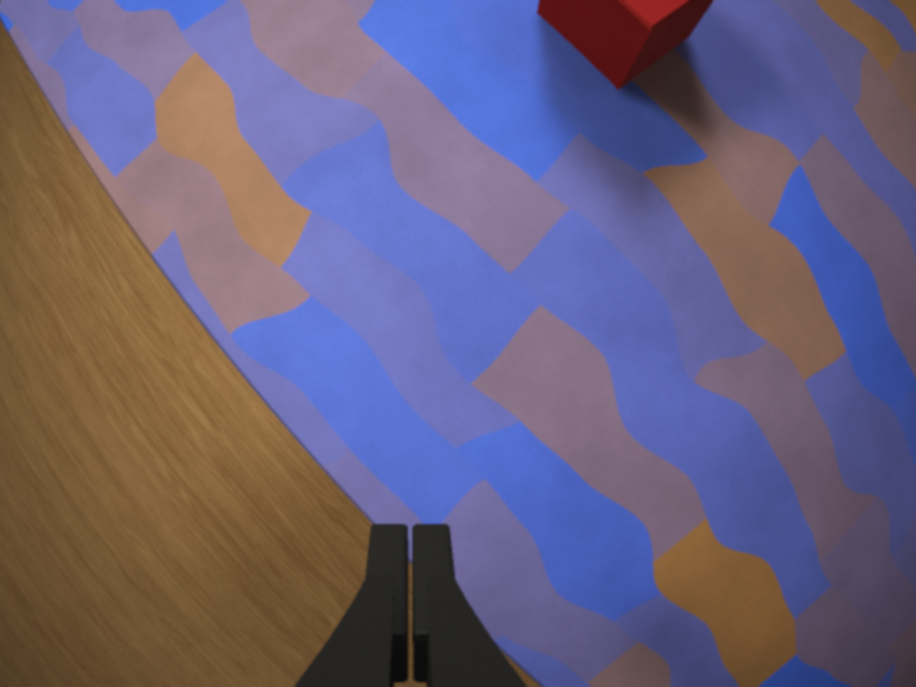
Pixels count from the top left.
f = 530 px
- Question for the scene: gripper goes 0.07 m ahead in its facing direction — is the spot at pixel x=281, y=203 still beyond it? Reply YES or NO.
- YES
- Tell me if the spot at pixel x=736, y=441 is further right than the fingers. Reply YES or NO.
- YES
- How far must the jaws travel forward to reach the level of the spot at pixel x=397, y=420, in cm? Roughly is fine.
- It's 10 cm.
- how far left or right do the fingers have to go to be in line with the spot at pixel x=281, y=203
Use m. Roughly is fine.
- Something like 0.05 m to the left.
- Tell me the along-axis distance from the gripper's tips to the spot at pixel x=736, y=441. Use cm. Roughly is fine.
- Approximately 8 cm.
